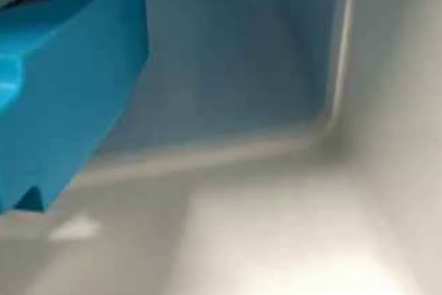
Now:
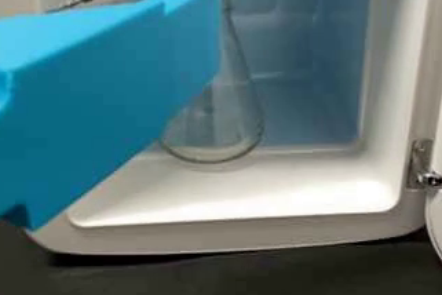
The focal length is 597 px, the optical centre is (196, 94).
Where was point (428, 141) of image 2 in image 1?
out of view
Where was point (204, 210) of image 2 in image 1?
out of view
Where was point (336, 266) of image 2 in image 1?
out of view
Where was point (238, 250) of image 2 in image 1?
out of view
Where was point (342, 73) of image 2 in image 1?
out of view
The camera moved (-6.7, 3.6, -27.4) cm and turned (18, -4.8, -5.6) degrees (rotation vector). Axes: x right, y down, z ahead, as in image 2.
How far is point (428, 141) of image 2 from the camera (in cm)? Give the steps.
In image 1: out of view, so can't triangulate
Depth ≈ 35.8 cm
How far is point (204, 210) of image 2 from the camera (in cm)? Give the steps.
In image 1: out of view, so can't triangulate
Depth ≈ 38.4 cm
